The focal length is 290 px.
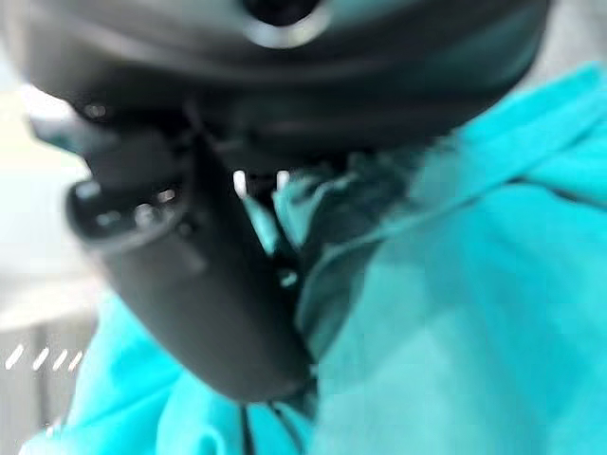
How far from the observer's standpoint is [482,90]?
0.071 metres

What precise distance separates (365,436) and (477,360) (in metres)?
0.038

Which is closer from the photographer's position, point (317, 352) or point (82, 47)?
point (82, 47)

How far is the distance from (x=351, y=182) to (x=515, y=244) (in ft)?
0.193

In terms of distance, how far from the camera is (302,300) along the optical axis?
93 mm

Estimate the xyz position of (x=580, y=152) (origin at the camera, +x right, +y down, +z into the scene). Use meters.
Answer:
(0.105, -0.032, 0.107)

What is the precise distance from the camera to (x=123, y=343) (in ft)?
0.351

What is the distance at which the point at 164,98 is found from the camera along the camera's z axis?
58 millimetres

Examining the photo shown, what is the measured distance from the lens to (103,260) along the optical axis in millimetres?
63

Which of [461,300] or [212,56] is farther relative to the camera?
[461,300]

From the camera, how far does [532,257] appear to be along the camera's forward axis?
0.306 ft

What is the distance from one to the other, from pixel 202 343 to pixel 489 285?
0.286ft

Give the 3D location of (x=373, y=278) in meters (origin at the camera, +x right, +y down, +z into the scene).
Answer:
(0.023, 0.014, 0.094)

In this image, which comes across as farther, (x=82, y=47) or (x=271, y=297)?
(x=271, y=297)

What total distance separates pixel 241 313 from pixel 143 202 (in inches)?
1.39

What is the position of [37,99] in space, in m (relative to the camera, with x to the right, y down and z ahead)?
(-0.057, -0.029, 0.060)

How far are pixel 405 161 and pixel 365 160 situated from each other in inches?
0.61

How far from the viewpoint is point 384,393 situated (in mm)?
81

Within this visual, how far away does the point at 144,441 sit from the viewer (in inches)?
3.84

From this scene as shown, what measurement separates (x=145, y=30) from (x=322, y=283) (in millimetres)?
77

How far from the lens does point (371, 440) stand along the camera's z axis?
81 mm
